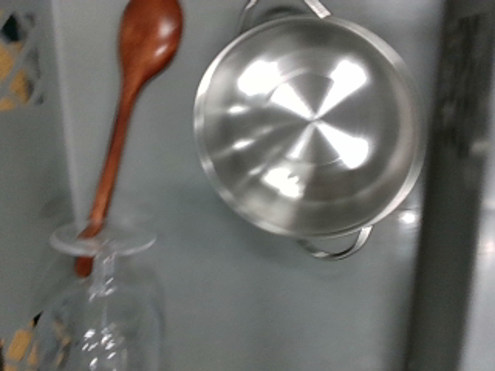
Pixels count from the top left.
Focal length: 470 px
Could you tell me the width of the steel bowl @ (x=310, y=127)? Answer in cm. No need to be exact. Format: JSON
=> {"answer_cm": 12}
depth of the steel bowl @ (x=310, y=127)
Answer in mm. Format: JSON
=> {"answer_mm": 300}
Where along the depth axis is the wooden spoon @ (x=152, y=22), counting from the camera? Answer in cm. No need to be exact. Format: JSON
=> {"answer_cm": 30}
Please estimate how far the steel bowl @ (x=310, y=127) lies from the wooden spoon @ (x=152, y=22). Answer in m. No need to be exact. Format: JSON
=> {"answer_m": 0.12}
